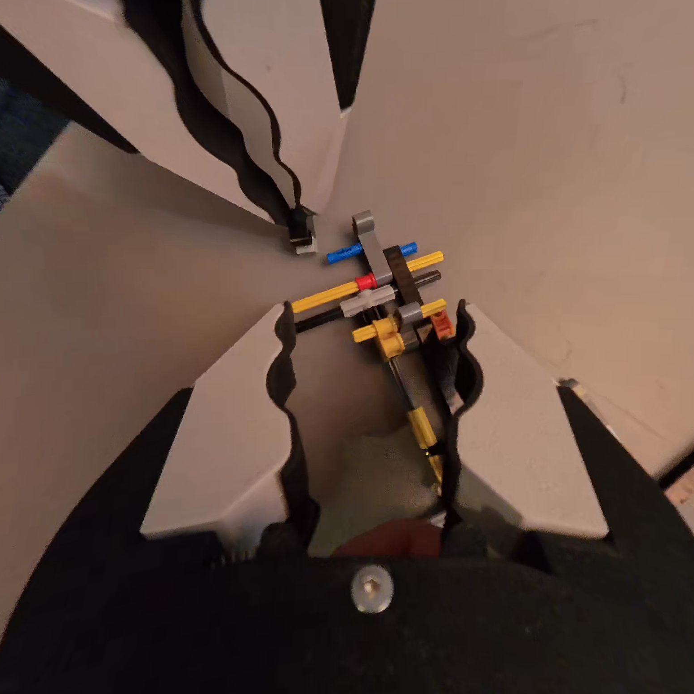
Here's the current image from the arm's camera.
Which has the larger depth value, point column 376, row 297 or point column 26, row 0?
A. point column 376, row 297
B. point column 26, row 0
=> A. point column 376, row 297
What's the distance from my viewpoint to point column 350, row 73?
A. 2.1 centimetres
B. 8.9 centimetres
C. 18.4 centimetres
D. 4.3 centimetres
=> B. 8.9 centimetres
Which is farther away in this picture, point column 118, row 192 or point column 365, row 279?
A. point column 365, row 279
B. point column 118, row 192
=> B. point column 118, row 192
